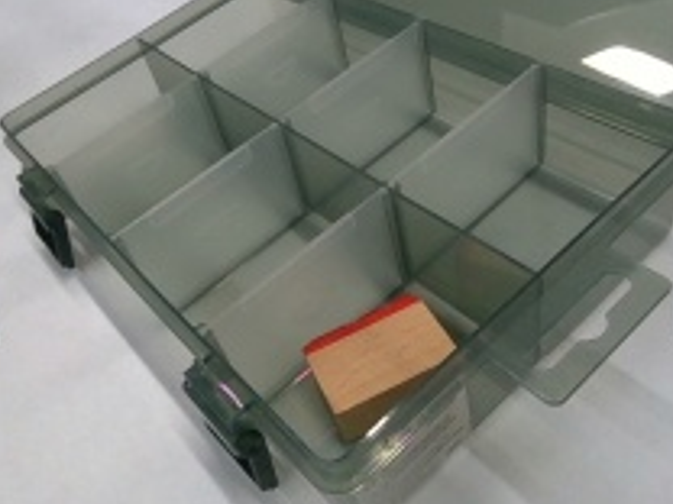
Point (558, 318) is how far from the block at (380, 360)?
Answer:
4.5 cm
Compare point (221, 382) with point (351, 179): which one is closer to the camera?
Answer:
point (221, 382)
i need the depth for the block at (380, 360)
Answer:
18.3 cm
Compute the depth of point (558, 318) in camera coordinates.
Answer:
16.2 cm
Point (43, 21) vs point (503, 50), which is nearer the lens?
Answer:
point (503, 50)
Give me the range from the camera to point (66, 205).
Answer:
21.8 cm
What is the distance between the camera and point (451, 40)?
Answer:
23.2 cm
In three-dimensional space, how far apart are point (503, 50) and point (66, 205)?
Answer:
14.6 cm
